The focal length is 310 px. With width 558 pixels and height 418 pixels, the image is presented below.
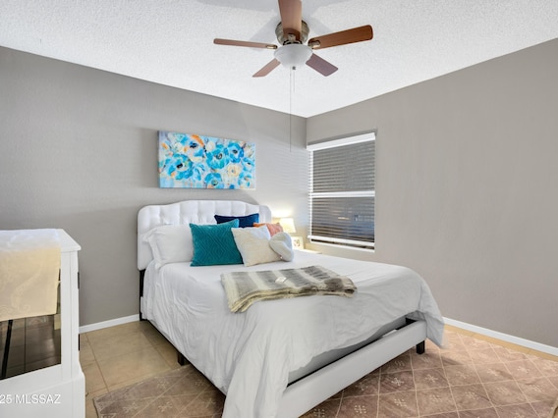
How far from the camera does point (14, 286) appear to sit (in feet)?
4.25

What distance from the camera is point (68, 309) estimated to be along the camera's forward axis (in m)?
1.45

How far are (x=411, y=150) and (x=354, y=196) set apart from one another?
996 millimetres

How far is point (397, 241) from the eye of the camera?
3.58 meters

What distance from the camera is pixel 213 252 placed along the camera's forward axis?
8.95 ft

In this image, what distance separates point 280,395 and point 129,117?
293 centimetres

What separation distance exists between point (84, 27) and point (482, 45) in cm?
307

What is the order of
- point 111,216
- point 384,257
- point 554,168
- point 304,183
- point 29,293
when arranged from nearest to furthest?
point 29,293 < point 554,168 < point 111,216 < point 384,257 < point 304,183

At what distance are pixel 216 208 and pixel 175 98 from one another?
4.23 feet

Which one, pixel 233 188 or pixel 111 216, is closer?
pixel 111 216

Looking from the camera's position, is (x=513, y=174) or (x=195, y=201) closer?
(x=513, y=174)

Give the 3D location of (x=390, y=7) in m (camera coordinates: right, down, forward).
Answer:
(0.73, -1.33, 2.03)

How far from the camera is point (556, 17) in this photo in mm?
2102

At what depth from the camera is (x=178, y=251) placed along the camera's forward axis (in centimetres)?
286

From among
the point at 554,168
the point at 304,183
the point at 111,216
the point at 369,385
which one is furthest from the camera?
the point at 304,183

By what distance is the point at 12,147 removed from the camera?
8.83 feet

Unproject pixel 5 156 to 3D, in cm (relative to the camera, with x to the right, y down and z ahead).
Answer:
(-224, -43, 266)

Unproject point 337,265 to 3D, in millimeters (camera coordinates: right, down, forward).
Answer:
(486, 466, 2573)

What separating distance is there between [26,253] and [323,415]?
5.56 ft

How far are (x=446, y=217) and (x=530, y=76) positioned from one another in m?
1.40

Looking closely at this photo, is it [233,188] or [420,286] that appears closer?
[420,286]

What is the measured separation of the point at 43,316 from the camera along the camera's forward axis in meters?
1.39

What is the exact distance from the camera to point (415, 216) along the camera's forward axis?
3.40 m
